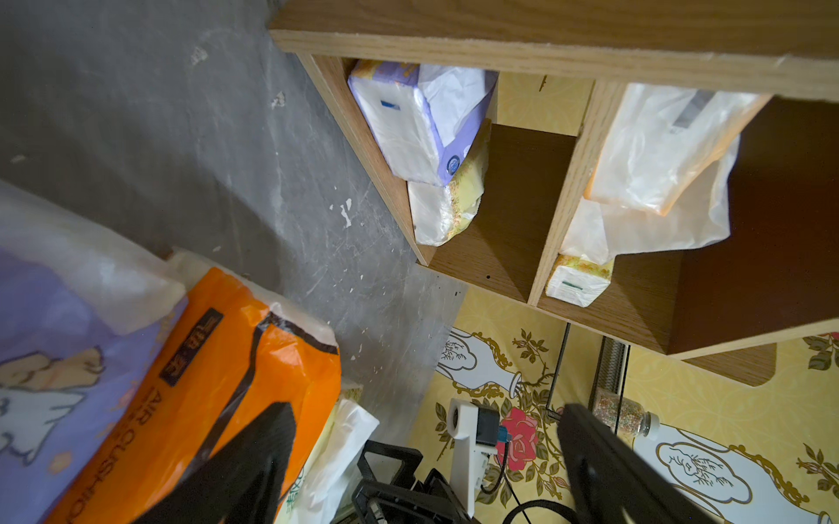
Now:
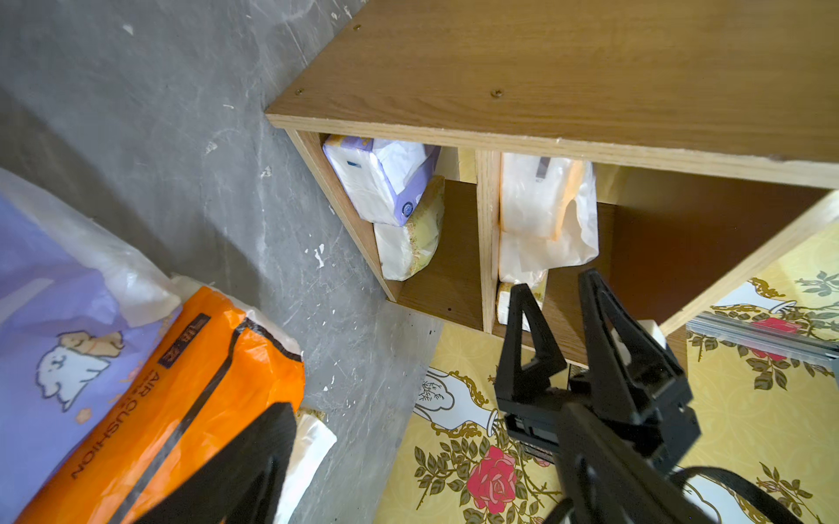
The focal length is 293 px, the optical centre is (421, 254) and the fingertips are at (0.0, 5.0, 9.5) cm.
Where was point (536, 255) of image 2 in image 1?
[628, 231]
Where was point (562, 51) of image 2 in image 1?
out of view
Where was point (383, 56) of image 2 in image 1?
out of view
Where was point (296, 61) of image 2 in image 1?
out of view
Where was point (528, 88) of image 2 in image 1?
out of view
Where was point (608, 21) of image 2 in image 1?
out of view
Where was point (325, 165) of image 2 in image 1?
[350, 105]
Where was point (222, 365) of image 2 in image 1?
[243, 378]
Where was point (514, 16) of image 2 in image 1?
out of view
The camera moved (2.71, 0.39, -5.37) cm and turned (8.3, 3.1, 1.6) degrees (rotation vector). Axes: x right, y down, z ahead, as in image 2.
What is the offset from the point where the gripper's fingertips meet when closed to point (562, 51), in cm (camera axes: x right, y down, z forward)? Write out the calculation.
Match in image 1: out of view, so can't triangulate
Depth by eye ≈ 18.1 cm
Right of the camera ≈ 8.7 cm
Down from the camera ≈ -11.7 cm
Offset = (right, down, depth) - fingertips = (8.7, -11.7, 18.1) - (0.0, 5.0, 9.5) = (8.7, -16.7, 8.6) cm
Between the fingers? no
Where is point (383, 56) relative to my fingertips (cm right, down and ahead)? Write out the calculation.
Match in image 1: out of view, so can't triangulate
Depth by eye ≈ 22.8 cm
Right of the camera ≈ -3.0 cm
Down from the camera ≈ -14.4 cm
Offset = (right, down, depth) - fingertips = (-3.0, -14.4, 22.8) - (0.0, 5.0, 9.5) = (-3.0, -19.4, 13.3) cm
Between the fingers? no
